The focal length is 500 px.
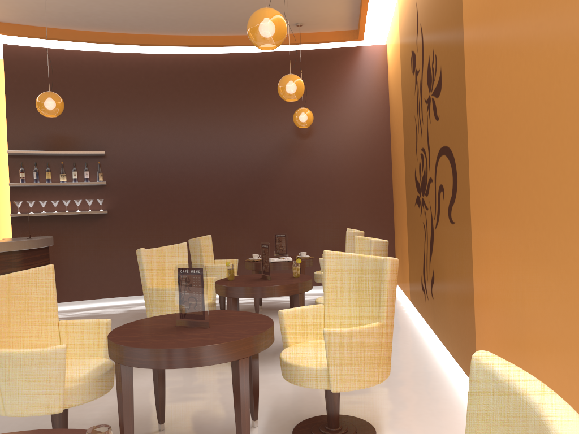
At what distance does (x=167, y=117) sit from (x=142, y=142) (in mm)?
535

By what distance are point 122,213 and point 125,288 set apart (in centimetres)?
113

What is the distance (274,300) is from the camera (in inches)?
288

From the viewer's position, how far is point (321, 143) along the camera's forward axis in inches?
308

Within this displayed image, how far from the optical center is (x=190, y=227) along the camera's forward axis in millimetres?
7792

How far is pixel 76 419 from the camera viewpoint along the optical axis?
3230 mm

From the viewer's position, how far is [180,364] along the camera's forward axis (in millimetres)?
2269

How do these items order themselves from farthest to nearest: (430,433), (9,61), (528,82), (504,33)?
(9,61) → (430,433) → (504,33) → (528,82)

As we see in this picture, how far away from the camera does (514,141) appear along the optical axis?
7.61 ft

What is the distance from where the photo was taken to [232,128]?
25.7 feet

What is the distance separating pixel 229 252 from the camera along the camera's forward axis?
25.8 feet

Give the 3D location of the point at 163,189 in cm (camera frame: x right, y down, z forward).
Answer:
(-195, -43, 772)

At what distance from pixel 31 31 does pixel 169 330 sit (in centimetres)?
609

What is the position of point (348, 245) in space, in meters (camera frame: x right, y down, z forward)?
(0.74, 0.36, 6.26)

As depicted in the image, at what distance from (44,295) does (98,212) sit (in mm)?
4485

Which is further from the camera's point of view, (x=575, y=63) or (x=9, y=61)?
(x=9, y=61)

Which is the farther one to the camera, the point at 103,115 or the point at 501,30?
the point at 103,115

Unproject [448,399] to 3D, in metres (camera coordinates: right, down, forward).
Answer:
(1.04, 1.20, 3.29)

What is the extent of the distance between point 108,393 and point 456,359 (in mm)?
2591

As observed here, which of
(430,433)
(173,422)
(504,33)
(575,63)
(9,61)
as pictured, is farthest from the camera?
(9,61)

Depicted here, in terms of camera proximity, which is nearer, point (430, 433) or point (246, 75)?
point (430, 433)

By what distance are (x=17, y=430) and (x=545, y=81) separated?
3.44m

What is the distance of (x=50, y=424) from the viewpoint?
317cm
